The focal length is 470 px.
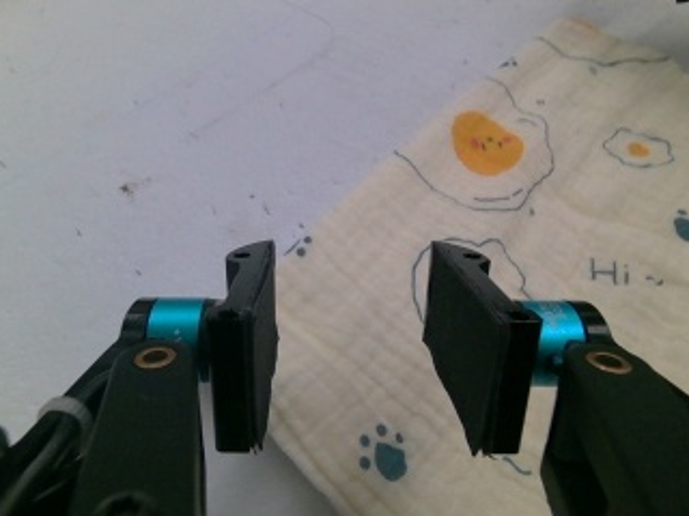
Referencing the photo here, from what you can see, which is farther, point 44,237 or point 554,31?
point 554,31

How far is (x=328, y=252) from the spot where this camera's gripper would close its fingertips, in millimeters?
65

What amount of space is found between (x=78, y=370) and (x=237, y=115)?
13.6 cm

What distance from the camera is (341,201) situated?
19.3cm

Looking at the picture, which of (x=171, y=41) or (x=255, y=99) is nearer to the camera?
(x=255, y=99)

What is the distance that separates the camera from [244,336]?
0.072 metres

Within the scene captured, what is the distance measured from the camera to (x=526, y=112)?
9.42 inches

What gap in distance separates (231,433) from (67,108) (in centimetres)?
20.5

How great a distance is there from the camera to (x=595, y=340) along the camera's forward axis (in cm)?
8.1

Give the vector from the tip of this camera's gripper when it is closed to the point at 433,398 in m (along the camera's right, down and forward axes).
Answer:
(0.027, 0.037, 0.035)

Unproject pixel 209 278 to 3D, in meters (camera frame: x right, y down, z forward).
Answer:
(-0.049, 0.007, 0.166)

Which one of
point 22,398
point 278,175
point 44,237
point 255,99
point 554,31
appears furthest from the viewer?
point 554,31

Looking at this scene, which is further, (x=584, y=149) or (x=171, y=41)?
(x=171, y=41)

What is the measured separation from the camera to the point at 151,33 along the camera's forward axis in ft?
0.844

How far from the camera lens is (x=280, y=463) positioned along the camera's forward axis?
0.435 ft

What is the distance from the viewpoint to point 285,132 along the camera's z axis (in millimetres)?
217

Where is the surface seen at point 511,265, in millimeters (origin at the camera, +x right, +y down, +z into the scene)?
(63, 3, 184)

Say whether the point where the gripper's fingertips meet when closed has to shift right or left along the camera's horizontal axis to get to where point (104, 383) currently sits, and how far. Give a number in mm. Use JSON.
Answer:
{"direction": "left", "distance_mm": 36}

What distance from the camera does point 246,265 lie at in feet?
0.294

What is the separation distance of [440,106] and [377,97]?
0.105ft

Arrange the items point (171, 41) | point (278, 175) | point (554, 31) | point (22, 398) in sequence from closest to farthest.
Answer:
1. point (22, 398)
2. point (278, 175)
3. point (171, 41)
4. point (554, 31)

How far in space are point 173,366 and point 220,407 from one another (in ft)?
0.043

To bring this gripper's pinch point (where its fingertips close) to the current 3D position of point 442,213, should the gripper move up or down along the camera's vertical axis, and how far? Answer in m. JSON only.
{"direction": "up", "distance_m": 0.025}

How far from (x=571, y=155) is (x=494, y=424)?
0.185 metres

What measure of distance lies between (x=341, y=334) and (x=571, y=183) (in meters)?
0.130

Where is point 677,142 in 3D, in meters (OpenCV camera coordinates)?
(0.161, -0.056, 0.238)

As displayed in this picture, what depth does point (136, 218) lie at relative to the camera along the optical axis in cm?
17.8
